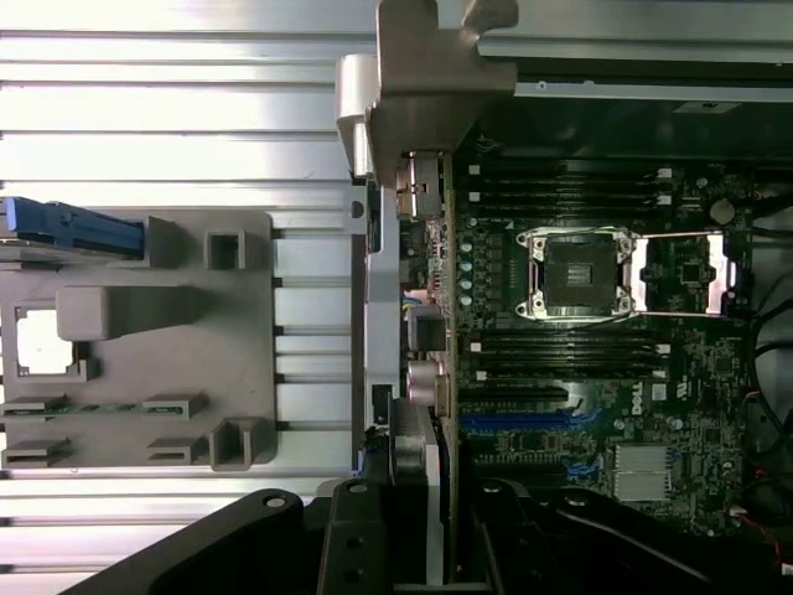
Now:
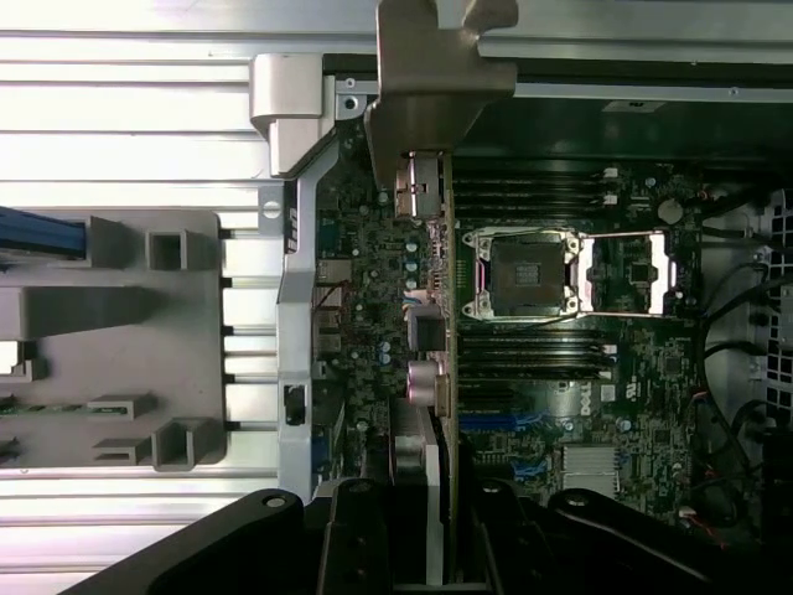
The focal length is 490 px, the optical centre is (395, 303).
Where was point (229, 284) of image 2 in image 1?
[280, 284]
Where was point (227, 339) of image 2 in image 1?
[278, 338]
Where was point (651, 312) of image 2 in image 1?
[707, 312]
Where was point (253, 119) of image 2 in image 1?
[340, 120]
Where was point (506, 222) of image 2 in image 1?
[559, 222]
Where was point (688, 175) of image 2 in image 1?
[741, 175]
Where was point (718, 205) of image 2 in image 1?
[767, 205]
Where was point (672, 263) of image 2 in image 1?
[731, 263]
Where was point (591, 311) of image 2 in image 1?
[644, 311]
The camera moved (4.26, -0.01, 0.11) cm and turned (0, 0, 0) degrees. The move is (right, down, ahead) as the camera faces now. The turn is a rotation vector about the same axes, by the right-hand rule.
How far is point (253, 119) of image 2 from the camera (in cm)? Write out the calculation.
Same point in image 1: (340, 120)
Lens distortion: small
With the camera's turn undone = (340, 120) rotated by (0, 0, 0) degrees = (340, 120)
Disparity in x = 340 - 253 = 87 px
Pixels from centre = 340 - 395 = -55 px
Depth = (focal length * move right - pixels from centre * move ahead) / disparity = (490 * 4.26 - (-55) * 0.11) / 87 = (2087.4 - (-6.05)) / 87 = 2093.45 / 87 = 24.1 cm
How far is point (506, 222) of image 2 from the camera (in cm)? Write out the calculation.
Same point in image 1: (559, 222)
Lens distortion: small
With the camera's turn undone = (559, 222) rotated by (0, 0, 0) degrees = (559, 222)
Disparity in x = 559 - 506 = 53 px
Pixels from centre = 559 - 395 = 164 px
Depth = (focal length * move right - pixels from centre * move ahead) / disparity = (490 * 4.26 - 164 * 0.11) / 53 = (2087.4 - 18.04) / 53 = 2069.36 / 53 = 39.0 cm
